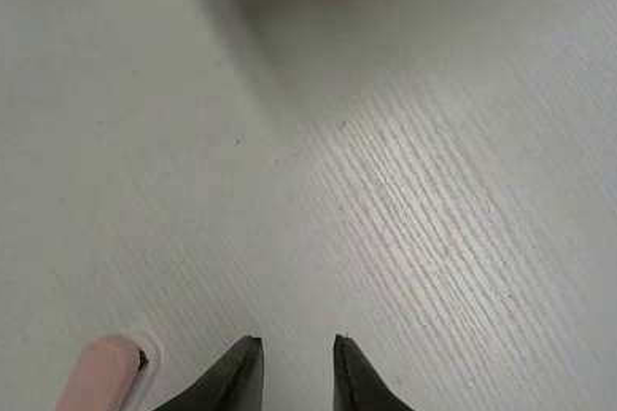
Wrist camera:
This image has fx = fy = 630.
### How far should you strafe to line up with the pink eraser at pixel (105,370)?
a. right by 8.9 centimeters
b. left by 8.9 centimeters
b

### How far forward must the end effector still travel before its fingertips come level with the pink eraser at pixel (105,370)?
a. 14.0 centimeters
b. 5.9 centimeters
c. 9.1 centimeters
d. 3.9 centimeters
b

